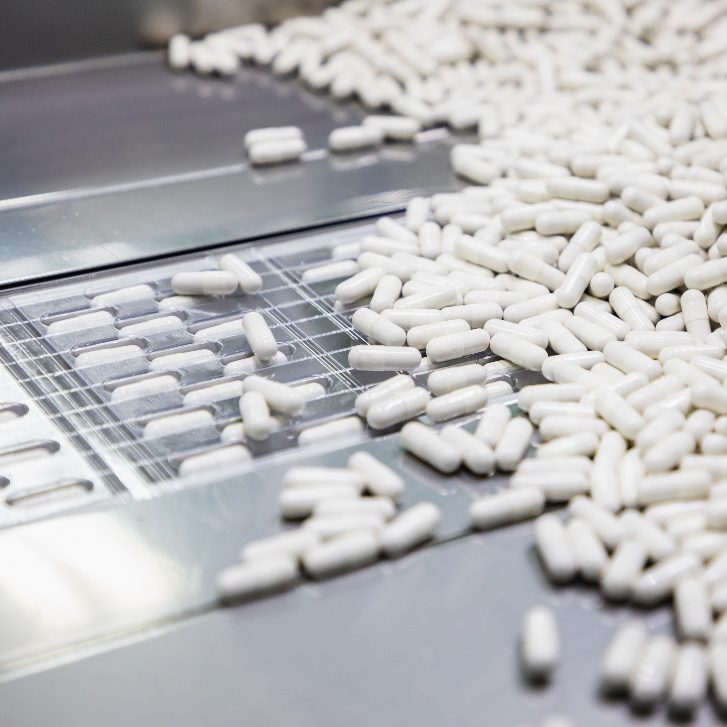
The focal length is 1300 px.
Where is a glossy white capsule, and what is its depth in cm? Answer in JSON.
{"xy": [256, 577], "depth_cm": 30.1}
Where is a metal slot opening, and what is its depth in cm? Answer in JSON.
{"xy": [51, 493], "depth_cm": 33.4}
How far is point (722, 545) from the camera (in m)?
0.311
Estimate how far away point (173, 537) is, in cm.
31.7
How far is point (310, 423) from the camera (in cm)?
36.1
